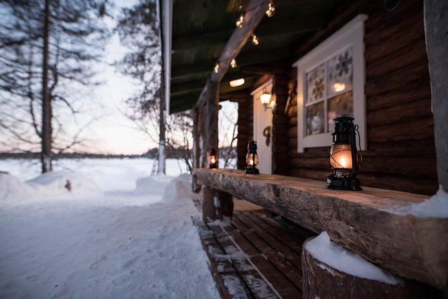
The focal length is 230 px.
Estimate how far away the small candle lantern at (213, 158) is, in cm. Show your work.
Edge pixels: (213, 148), (213, 168)
Real size ≈ 39.9 cm
Size in pixels = 168 - 148 = 20 px
Distance = focal length × real size / size in pixels = 230 × 39.9 / 20 = 458.9 cm
